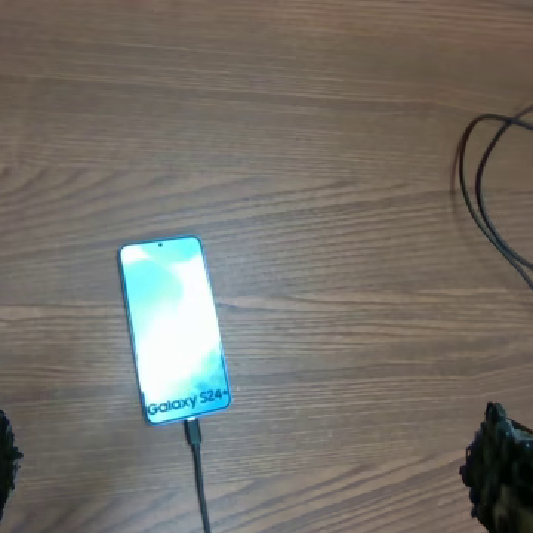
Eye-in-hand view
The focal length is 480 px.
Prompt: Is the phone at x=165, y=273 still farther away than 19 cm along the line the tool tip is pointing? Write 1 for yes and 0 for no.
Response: 1

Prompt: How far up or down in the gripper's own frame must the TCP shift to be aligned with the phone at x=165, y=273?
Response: 12.2 cm down

